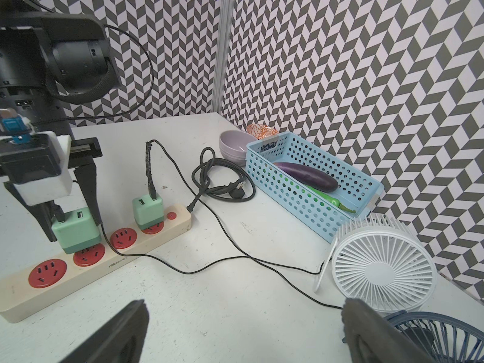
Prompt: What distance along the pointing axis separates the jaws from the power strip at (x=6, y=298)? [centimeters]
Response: About 9.2 cm

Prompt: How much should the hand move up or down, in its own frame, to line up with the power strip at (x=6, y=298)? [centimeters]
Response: 12.1 cm down

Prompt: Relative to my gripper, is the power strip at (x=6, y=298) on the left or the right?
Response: Left

